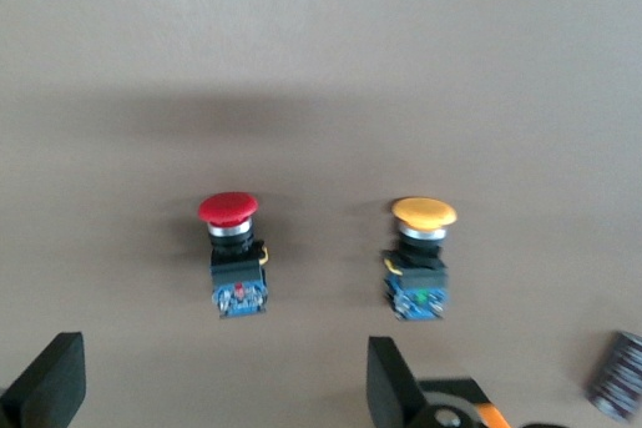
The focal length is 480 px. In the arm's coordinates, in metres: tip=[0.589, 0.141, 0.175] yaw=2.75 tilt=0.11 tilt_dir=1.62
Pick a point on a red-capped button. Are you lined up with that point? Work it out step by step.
Red-capped button: at (227, 209)
Spot straight below the gripper: (231, 221)
Gap right in the picture: about -0.002 m
Gap up in the picture: about 0.005 m
Picture right, in the arm's axes = (cos(yaw), sin(yaw)) = (cos(2.75), sin(2.75)) = (-0.924, 0.382)
Picture up, in the arm's axes = (-sin(yaw), cos(yaw)) = (-0.382, -0.924)
Move = gap right * picture right + gap up * picture up = -0.002 * (-0.924, 0.382) + 0.005 * (-0.382, -0.924) = (0.000, -0.005) m
Target = tip + move = (0.589, 0.141) + (0.000, -0.005) = (0.589, 0.136) m
Distance to move = sqrt(0.000^2 + (-0.005)^2) = 0.005 m
Lined up (within 0.02 m)? 0.005 < 0.02, so yes
